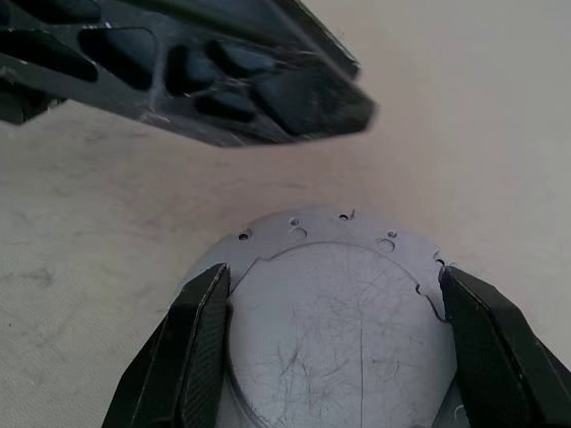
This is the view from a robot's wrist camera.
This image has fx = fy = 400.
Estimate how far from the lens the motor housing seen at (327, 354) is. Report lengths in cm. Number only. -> 8.9
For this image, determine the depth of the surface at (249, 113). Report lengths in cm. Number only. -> 8.9
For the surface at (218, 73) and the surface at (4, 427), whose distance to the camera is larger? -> surface at (4, 427)
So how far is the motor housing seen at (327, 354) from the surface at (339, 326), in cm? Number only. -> 0.7
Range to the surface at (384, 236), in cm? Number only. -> 11.3
